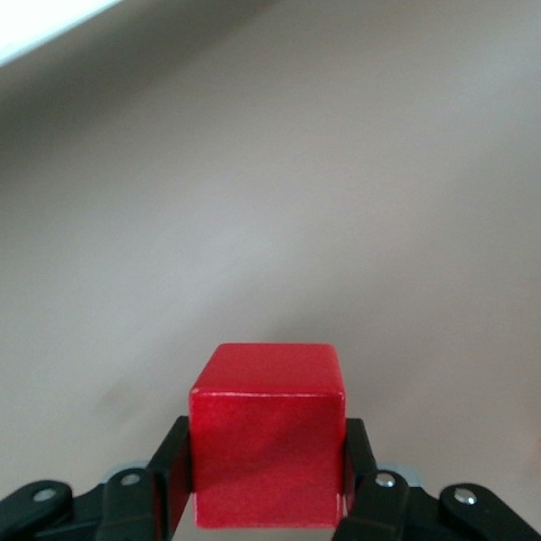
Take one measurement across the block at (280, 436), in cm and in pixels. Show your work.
Real size ≈ 5.1 cm
Edges: (191, 436), (344, 436)
Size in pixels = 344 - 191 = 153 px
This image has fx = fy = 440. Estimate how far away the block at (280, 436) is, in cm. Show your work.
Distance = focal length × real size / size in pixels = 440 × 5.1 / 153 = 14.7 cm
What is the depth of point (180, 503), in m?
0.14
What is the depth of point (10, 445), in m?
0.34
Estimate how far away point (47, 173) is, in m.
0.36
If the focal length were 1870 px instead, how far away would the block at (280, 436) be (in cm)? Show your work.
Distance = focal length × real size / size in pixels = 1870 × 5.1 / 153 = 62.3 cm
